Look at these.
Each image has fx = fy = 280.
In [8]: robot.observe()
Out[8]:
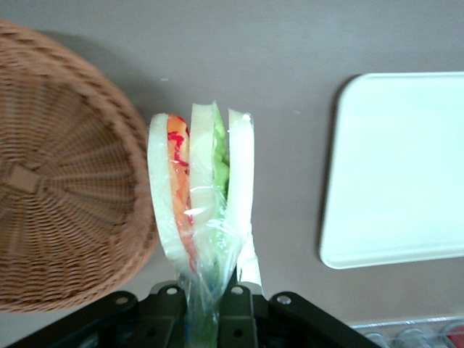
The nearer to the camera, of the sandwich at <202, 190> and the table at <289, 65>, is the sandwich.
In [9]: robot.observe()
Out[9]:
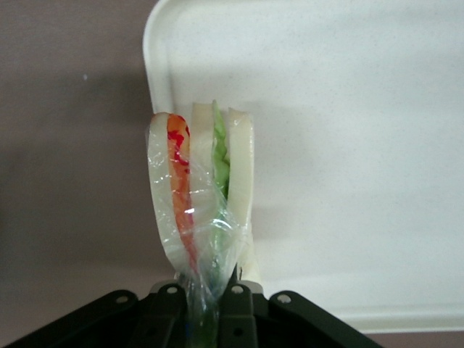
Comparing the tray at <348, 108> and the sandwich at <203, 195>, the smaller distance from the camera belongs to the sandwich.
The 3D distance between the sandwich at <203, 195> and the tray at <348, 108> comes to 114 mm.
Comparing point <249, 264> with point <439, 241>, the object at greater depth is point <439, 241>.
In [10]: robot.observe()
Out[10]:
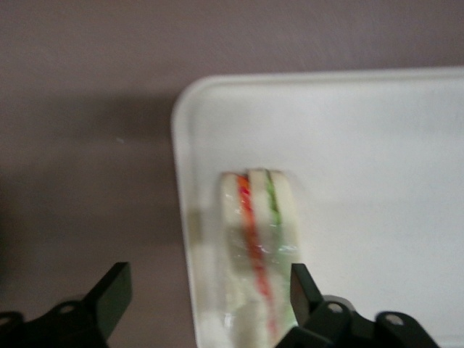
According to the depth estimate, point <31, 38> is 190 mm from the camera.
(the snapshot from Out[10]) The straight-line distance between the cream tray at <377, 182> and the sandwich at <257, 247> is 109 mm.
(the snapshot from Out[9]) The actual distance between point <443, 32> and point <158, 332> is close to 212 mm.
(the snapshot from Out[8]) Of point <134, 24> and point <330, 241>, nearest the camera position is point <134, 24>.
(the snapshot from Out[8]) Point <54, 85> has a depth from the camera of 262 mm.
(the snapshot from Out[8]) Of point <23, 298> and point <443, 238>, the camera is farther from point <443, 238>.
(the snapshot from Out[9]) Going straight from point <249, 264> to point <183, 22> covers 150 mm.
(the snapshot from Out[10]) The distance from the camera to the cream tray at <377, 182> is 222 mm.
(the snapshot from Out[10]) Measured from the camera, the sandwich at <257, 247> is 201 mm away.
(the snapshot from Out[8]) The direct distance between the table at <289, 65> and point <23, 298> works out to 390 mm.
